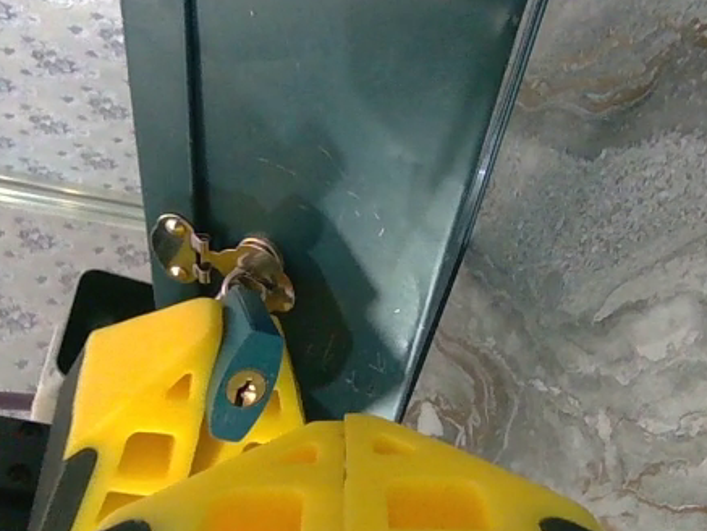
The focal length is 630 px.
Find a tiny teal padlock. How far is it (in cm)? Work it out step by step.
Pixel: (249, 356)
Edge pixels: (236, 440), (256, 291)
Size in pixels = sqrt((256 - 236)**2 + (440 - 291)**2) = 150 px
Physical size ~ 3.2 cm
Depth = focal length * physical size / size in pixels = 630 * 3.2 / 150 = 13.4 cm
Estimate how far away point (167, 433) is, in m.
0.13
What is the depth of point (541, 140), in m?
0.25
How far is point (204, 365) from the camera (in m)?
0.13
